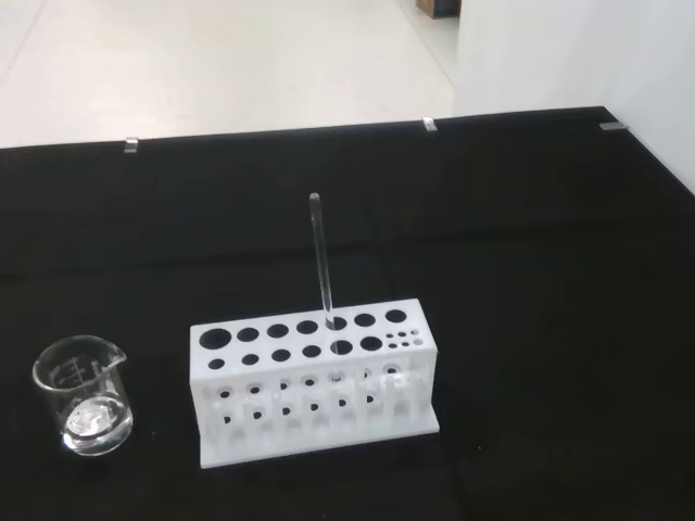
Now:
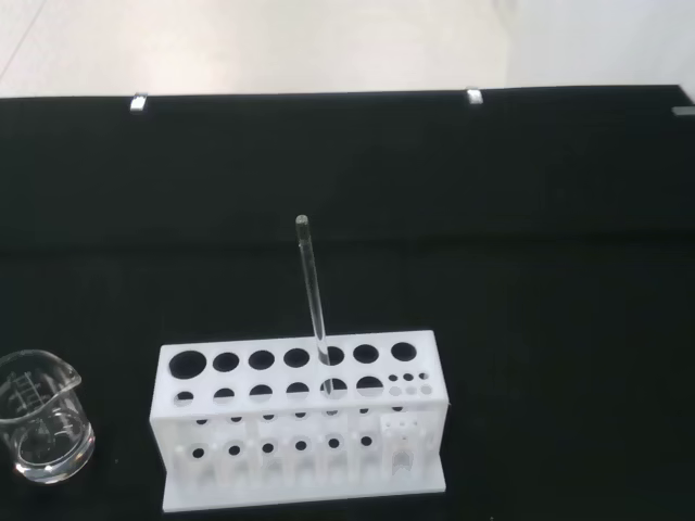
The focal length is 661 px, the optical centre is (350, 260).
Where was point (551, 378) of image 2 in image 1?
[518, 340]
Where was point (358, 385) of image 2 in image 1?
[362, 344]
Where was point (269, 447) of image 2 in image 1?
[286, 411]
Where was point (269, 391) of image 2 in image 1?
[288, 353]
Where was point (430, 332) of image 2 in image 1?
[416, 300]
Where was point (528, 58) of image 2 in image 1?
[470, 98]
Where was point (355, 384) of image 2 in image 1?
[359, 343]
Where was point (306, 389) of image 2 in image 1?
[319, 349]
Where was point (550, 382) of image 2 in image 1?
[517, 343]
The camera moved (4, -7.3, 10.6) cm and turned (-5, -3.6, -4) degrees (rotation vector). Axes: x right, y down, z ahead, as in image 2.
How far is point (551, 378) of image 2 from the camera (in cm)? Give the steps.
Same point in image 1: (518, 340)
Lens distortion: small
With the camera's turn undone = (518, 340) rotated by (5, 3.6, 4) degrees = (557, 296)
Disparity in y = 296 - 378 = -82 px
Pixels from centre = 296 - 260 = 36 px
Depth = (focal length * move down - pixels from centre * move ahead) / disparity = (661 * (-7.3) - 36 * 10.6) / (-82) = (-4825.3 - 381.6) / (-82) = -5206.9 / (-82) = 63.5 cm
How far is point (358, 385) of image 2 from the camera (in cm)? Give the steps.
Same point in image 1: (362, 344)
Lens distortion: small
With the camera's turn undone = (362, 344) rotated by (5, 3.6, 4) degrees = (400, 288)
Disparity in y = 288 - 385 = -97 px
Pixels from centre = 288 - 260 = 28 px
Depth = (focal length * move down - pixels from centre * move ahead) / disparity = (661 * (-7.3) - 28 * 10.6) / (-97) = (-4825.3 - 296.8) / (-97) = -5122.1 / (-97) = 52.8 cm
